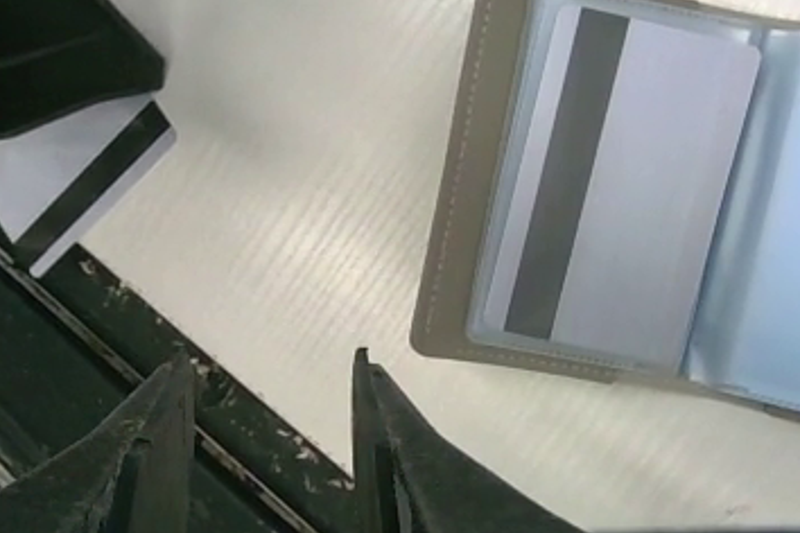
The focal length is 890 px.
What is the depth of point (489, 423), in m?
0.273
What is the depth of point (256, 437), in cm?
31.0
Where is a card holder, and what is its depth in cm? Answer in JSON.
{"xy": [719, 202], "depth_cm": 23.2}
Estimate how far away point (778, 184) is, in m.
0.228
